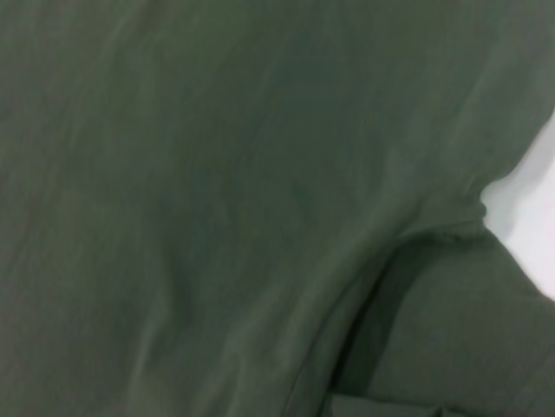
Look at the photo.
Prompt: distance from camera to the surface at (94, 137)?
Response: About 11.9 in

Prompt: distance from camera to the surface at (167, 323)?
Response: About 9.6 in

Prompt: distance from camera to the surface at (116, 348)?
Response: About 9.6 in

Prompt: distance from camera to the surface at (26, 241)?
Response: About 11.1 in

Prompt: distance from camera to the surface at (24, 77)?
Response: About 13.1 in

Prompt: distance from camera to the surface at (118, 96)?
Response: About 12.2 in

